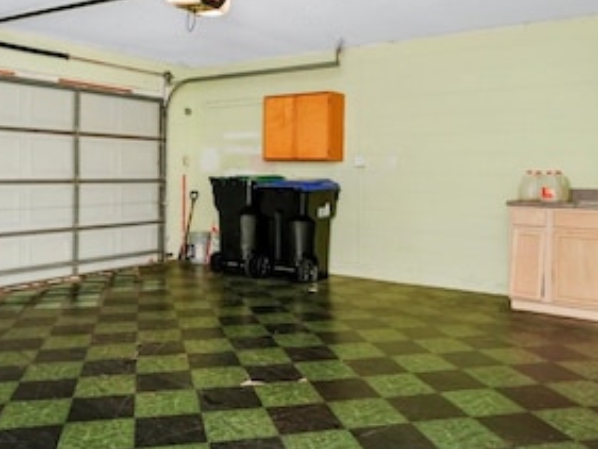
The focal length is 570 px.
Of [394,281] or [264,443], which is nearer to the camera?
[264,443]

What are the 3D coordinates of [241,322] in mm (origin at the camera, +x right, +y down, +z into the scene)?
(-539, 854, 5292)

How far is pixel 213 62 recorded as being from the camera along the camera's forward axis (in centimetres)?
837

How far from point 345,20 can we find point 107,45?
3.34m

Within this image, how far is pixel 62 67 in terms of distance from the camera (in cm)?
699

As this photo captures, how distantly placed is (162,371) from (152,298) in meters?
2.28

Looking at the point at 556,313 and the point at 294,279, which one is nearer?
the point at 556,313

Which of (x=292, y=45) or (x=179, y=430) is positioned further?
(x=292, y=45)

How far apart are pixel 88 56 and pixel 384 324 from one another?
16.9ft

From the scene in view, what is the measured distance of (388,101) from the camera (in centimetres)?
717

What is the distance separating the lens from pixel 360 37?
6787mm

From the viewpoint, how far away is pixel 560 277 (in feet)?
18.7

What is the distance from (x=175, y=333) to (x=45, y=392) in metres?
1.44

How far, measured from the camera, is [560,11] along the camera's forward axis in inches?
225

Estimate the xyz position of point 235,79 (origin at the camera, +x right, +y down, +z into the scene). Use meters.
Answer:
(-0.98, -2.23, 8.33)

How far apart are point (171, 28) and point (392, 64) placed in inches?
110

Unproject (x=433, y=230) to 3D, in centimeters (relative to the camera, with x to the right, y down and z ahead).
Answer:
(161, 3, 700)

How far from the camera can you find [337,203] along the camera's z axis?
7.60 meters

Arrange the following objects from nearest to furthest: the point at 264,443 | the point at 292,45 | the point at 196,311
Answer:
the point at 264,443
the point at 196,311
the point at 292,45

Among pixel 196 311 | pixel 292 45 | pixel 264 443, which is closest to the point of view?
pixel 264 443

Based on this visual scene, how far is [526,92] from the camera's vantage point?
6.26 m

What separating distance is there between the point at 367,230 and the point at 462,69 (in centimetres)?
235

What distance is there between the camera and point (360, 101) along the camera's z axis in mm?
7382
